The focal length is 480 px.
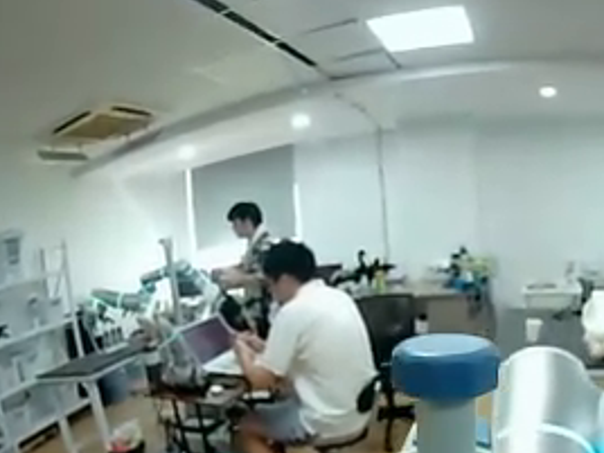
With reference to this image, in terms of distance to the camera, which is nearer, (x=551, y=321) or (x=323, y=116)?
(x=551, y=321)

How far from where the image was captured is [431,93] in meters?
4.133

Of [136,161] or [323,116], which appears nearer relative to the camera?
[323,116]

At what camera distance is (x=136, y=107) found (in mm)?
3812

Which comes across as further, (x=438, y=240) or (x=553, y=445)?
(x=438, y=240)

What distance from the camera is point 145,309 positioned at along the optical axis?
9.049ft

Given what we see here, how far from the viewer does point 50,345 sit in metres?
4.411

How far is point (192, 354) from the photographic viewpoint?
2.261 metres

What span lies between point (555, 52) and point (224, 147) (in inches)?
143.67

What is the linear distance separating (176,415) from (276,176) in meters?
4.179

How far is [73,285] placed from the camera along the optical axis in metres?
4.928

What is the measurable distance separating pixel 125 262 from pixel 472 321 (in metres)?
4.151

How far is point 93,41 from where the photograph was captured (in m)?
2.491

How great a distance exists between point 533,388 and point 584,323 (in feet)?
6.493

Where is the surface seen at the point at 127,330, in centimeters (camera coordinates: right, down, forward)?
(-143.7, 72.4, 364.8)

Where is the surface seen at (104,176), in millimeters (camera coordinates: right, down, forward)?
(-2446, -745, 5586)

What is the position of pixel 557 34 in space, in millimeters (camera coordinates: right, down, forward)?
(1602, -1462, 2838)

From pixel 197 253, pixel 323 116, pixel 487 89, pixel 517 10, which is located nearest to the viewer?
pixel 517 10

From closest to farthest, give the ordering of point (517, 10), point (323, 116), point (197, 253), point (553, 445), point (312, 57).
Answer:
1. point (553, 445)
2. point (517, 10)
3. point (312, 57)
4. point (323, 116)
5. point (197, 253)

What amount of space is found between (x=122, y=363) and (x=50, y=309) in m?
2.158

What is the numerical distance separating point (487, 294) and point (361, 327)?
269.1 centimetres

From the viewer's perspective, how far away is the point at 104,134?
4077 mm

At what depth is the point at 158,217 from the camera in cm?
636.3
